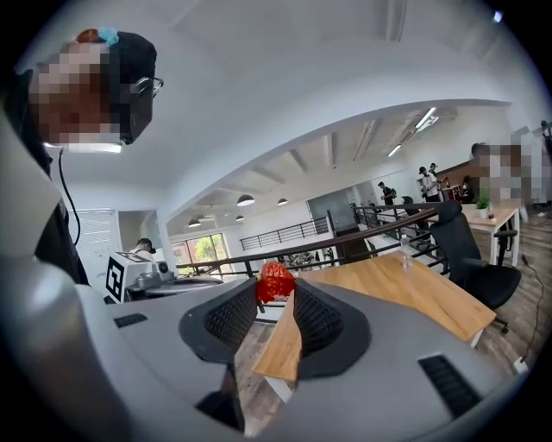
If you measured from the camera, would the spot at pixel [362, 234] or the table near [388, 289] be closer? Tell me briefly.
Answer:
The table near [388, 289] is nearer.
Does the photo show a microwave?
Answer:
no
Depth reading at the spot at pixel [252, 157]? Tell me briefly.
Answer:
Maybe 1.40 metres.
